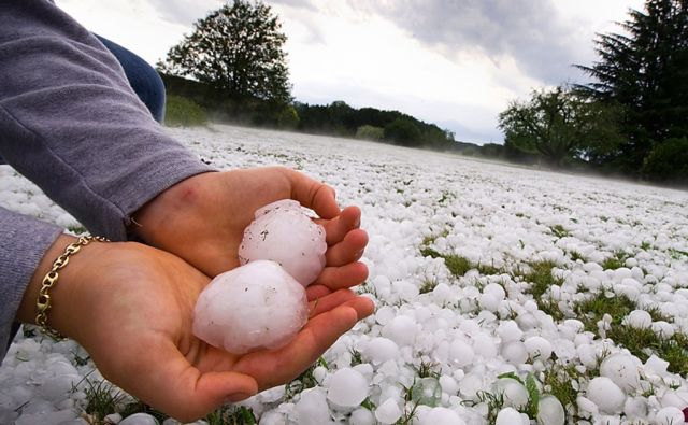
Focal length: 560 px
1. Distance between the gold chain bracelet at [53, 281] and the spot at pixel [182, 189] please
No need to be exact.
about 6in
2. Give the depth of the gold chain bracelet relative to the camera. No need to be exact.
about 13in
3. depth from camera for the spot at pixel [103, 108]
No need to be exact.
about 18in
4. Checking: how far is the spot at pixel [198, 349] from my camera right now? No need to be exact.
about 14in
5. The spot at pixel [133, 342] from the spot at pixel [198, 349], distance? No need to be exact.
about 2in
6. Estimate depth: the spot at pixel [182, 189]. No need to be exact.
about 18in
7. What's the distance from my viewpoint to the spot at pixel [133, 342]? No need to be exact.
about 12in
